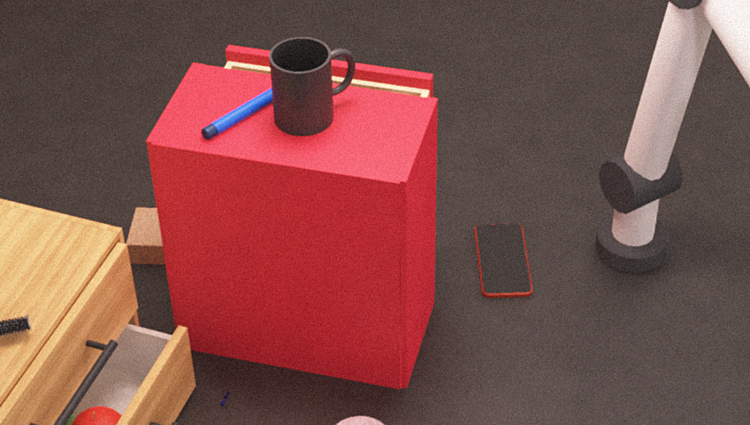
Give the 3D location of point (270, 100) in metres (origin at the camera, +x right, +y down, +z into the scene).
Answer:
(-0.128, -0.136, 1.770)

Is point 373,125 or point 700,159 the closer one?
point 373,125

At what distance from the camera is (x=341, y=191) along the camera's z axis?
1.696m

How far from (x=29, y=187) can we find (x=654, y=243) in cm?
93.7

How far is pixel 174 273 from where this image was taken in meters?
1.865

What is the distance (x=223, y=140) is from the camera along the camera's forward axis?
5.669 ft

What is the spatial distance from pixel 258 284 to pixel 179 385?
163 millimetres

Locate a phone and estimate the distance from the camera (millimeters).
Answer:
(502, 260), 2066 millimeters

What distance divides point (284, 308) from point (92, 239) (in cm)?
26.4

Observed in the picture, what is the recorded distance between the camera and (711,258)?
2.075 metres

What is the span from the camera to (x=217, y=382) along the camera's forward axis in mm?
1915

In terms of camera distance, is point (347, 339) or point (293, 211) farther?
point (347, 339)

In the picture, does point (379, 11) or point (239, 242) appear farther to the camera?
point (379, 11)

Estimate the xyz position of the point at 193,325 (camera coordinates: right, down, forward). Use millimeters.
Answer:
(-240, 149, 1923)

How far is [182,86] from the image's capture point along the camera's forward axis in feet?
5.932

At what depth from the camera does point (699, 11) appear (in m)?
1.731

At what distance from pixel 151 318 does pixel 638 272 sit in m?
0.683

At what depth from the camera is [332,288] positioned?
180.7 centimetres

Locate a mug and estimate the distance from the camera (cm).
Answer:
(308,88), 168.6 cm
